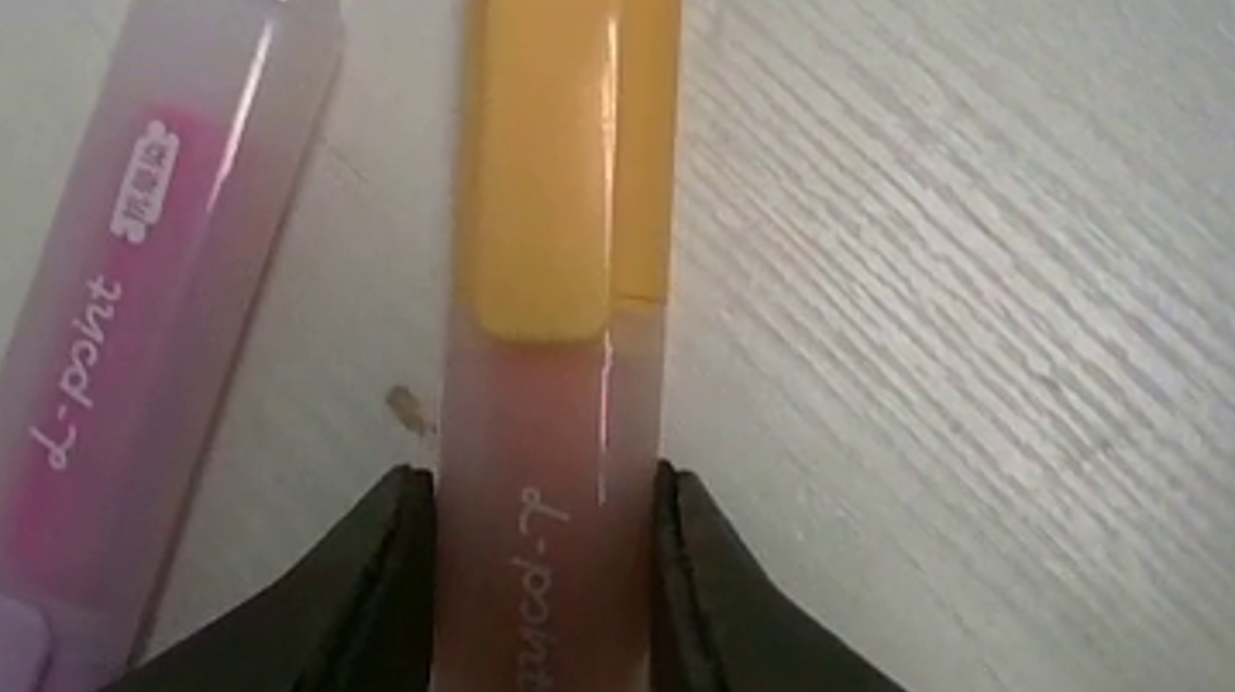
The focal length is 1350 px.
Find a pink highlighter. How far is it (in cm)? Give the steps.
Pixel: (46, 569)
Edge pixels: (11, 338), (216, 410)
Apparent size = sqrt((216 - 11)^2 + (410 - 338)^2) = 217 px
Physical size ≈ 2.3 cm
Depth = focal length * physical size / apparent size = 1350 * 2.3 / 217 = 14.3 cm
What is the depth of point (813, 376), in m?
0.151
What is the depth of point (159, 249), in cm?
14.4
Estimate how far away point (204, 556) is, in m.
0.154
